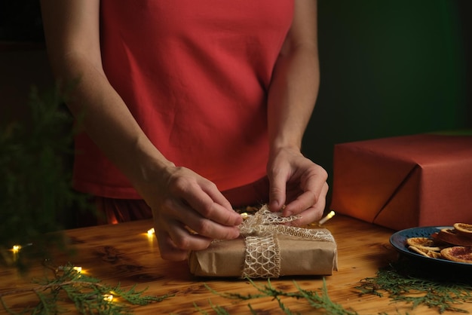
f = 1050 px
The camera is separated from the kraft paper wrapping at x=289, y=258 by 136 centimeters.
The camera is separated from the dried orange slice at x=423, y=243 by 144 centimeters.
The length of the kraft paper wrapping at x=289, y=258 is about 19 centimeters.
